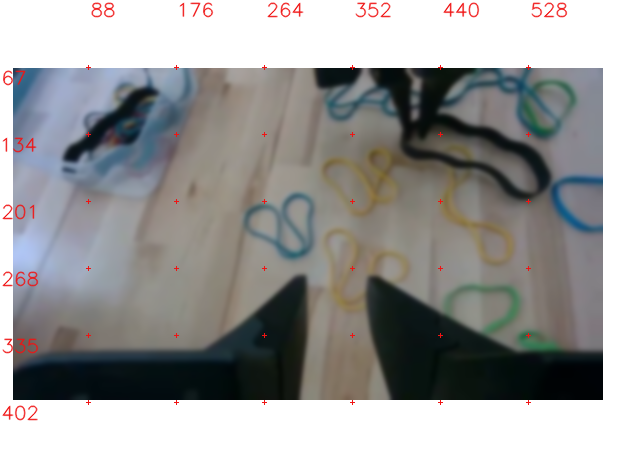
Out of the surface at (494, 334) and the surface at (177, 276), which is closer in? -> Comparing the surface at (494, 334) with the surface at (177, 276), the nearer to the camera is the surface at (494, 334).
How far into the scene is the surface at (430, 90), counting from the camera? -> The depth of the surface at (430, 90) is 27.5 cm.
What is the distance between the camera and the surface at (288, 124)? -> The z-distance from the camera to the surface at (288, 124) is 34.9 cm.
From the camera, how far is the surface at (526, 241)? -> The camera sees the surface at (526, 241) at a depth of 28.3 cm.
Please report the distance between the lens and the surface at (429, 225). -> The depth of the surface at (429, 225) is 29.6 cm.
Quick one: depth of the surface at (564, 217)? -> The surface at (564, 217) appears at a camera distance of 28.6 cm.
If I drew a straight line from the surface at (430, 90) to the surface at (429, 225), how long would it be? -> The distance separating the surface at (430, 90) and the surface at (429, 225) is roughly 12.6 cm.
